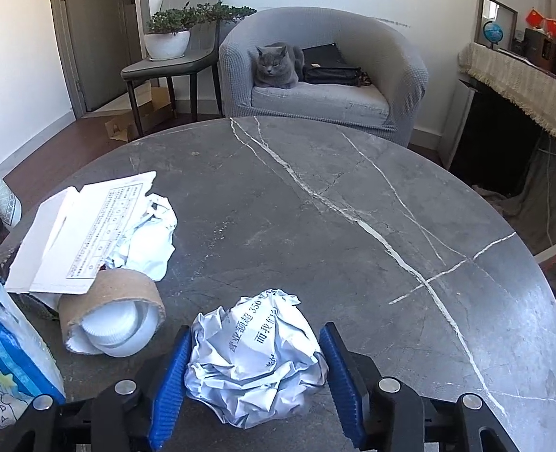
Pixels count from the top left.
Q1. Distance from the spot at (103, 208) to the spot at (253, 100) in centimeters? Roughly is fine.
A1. 93 cm.

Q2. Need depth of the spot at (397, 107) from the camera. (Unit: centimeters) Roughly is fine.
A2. 88 cm.

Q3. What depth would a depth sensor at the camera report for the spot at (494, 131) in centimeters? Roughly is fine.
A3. 108 cm.

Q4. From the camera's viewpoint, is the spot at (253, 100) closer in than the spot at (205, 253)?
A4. No.

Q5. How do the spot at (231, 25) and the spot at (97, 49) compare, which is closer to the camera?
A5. The spot at (231, 25).

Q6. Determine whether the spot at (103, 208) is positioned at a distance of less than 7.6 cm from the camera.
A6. No.

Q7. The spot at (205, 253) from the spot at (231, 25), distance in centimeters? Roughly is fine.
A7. 152 cm.

